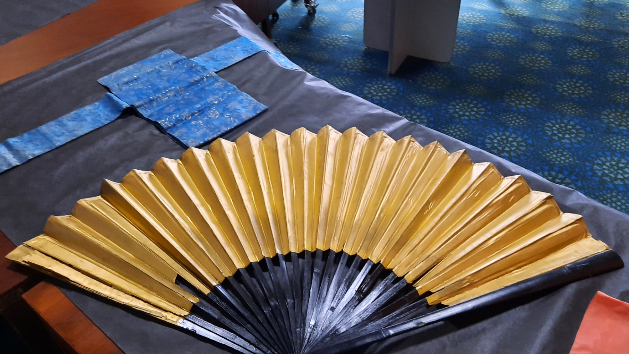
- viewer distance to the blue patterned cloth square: 124 cm
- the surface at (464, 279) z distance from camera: 81 cm
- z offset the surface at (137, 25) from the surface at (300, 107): 28 cm
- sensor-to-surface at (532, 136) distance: 160 cm
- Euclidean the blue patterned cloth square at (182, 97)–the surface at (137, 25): 37 cm
